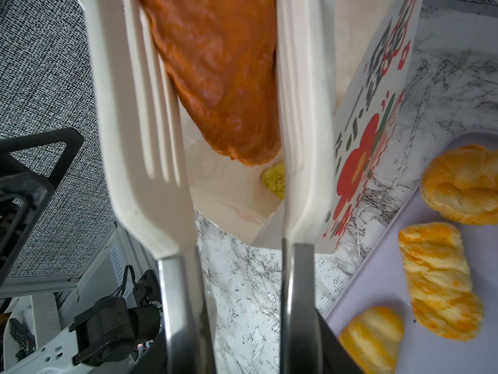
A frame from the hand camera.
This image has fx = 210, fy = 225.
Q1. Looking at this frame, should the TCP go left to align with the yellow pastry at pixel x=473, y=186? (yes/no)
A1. No.

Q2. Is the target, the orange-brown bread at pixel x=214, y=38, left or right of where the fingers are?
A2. Left.

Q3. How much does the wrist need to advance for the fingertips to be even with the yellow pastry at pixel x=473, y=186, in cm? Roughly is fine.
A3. 14 cm.

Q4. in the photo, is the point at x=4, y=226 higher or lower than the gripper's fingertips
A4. Higher.

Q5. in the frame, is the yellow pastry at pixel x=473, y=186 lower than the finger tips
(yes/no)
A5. No.

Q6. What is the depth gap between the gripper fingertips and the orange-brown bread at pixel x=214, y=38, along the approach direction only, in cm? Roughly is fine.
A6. 2 cm.

